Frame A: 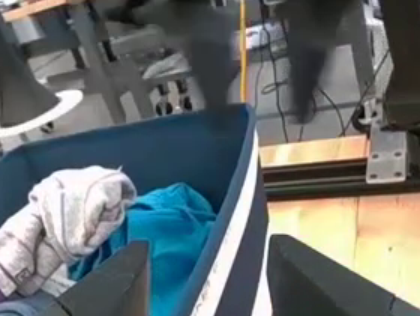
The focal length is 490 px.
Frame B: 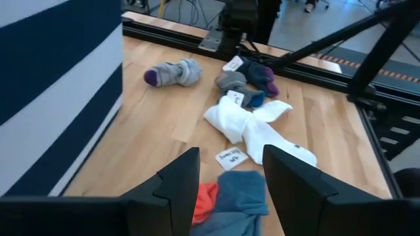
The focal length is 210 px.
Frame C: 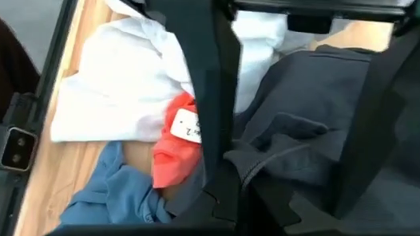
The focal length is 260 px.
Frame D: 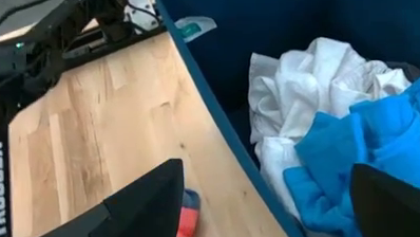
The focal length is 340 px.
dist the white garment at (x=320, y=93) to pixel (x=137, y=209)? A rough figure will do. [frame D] 361 millimeters
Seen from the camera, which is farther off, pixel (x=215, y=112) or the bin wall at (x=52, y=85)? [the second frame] pixel (x=215, y=112)
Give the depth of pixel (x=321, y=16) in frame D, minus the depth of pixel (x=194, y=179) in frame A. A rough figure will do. 74 millimeters
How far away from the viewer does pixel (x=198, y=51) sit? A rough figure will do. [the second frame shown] 604 millimeters
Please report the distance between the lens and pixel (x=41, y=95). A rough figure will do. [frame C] 336 millimeters
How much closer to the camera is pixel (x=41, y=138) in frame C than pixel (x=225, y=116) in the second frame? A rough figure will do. 75 millimeters
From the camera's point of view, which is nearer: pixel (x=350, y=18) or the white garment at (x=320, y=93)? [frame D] the white garment at (x=320, y=93)
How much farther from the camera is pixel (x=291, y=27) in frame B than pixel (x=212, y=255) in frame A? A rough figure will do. 2639 millimeters
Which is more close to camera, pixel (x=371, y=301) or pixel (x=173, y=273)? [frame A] pixel (x=371, y=301)
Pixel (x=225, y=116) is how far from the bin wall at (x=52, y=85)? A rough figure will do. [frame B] 265 millimeters
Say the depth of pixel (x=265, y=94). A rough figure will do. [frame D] 446 millimeters
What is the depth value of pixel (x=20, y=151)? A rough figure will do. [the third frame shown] 285 millimeters
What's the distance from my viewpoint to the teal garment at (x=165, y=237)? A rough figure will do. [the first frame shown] 357 millimeters
